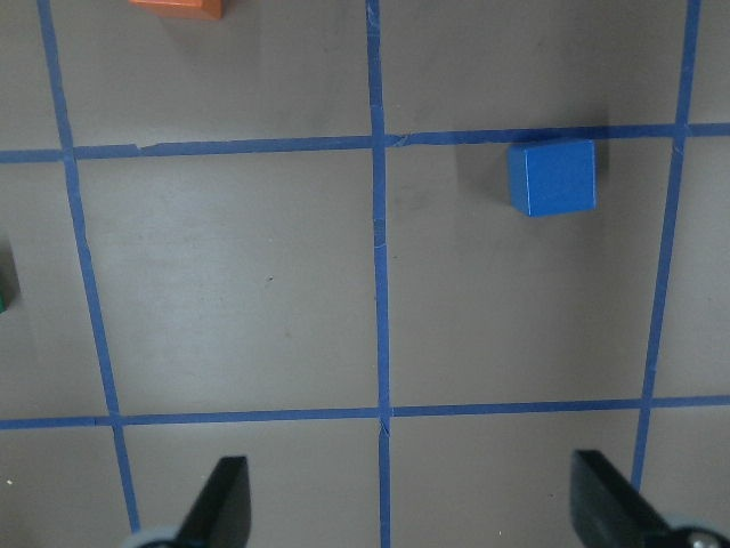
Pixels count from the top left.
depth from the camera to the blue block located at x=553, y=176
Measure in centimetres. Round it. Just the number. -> 37
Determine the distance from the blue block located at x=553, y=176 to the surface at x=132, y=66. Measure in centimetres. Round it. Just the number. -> 32
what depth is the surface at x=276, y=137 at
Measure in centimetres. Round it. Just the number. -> 42
